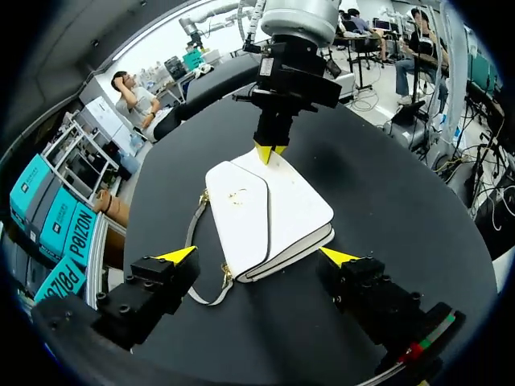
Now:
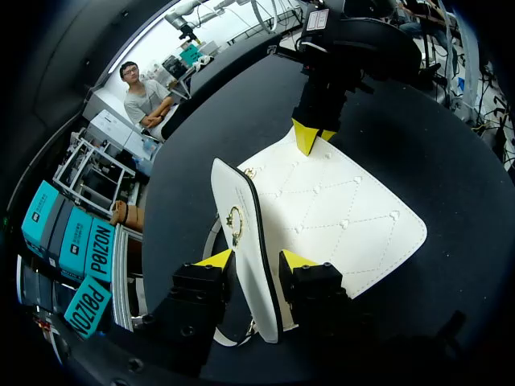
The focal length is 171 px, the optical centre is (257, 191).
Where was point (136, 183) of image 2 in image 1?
[118, 177]
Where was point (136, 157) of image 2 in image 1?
[122, 151]
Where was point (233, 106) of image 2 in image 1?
[222, 122]
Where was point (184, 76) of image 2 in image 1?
[182, 79]
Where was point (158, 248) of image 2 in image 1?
[141, 233]
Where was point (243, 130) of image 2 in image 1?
[226, 145]
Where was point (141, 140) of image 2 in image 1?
[129, 135]
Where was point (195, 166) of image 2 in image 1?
[183, 168]
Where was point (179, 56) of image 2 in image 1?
[181, 58]
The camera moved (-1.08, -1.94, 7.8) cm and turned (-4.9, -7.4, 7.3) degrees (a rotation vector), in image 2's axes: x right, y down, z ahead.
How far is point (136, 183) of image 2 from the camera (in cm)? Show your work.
Same point in image 1: (118, 177)
Lens distortion: too large to triangulate
Depth ≈ 339.7 cm
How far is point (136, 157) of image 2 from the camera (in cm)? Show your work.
Same point in image 1: (122, 151)
Lens distortion: too large to triangulate
Depth ≈ 326.8 cm
